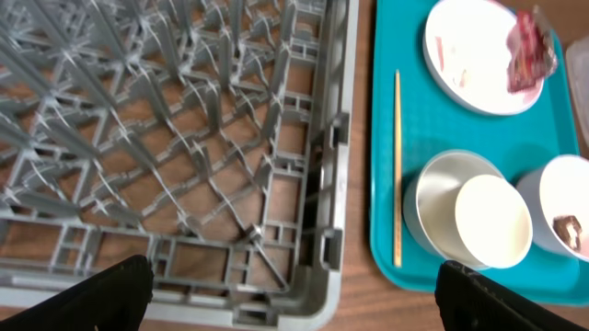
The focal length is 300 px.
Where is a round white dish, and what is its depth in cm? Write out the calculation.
Position in the image: (553, 188)
Endpoints: (553, 160), (553, 251)
Span in pixels = 251 - 160 = 91 px
Actual span ≈ 10.6 cm
Distance = focal length × actual span / span in pixels = 300 × 10.6 / 91 = 34.9 cm
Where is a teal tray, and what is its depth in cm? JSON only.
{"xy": [520, 141], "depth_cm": 40.3}
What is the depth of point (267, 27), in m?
0.340
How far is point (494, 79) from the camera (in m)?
0.416
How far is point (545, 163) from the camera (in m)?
0.403
